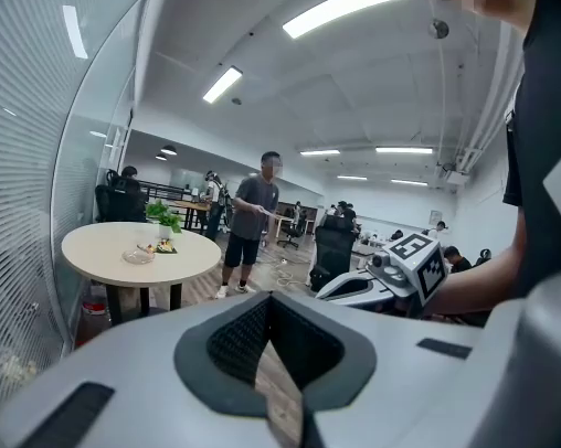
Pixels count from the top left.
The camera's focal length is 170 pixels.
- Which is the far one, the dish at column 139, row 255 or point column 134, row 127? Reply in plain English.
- That's point column 134, row 127.
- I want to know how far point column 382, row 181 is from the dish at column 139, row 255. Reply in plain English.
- About 631cm, straight-line.
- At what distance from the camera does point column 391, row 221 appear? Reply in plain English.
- Point column 391, row 221 sits about 490cm away.
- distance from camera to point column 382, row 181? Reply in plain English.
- It's about 512cm away.
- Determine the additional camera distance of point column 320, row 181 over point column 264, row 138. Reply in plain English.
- The gap is 102cm.
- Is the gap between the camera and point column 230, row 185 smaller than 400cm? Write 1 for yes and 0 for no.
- 0
